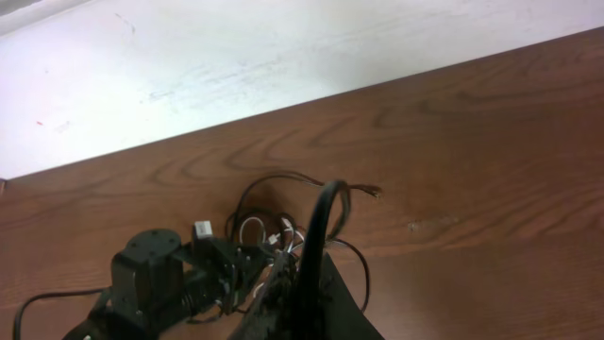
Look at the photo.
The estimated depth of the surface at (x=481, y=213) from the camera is 505 millimetres.
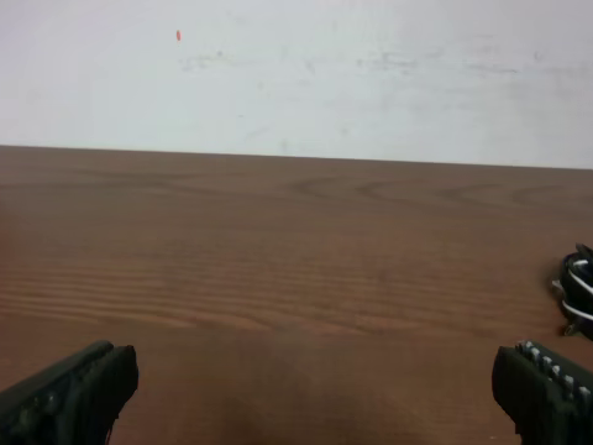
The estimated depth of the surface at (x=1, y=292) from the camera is 355 millimetres.
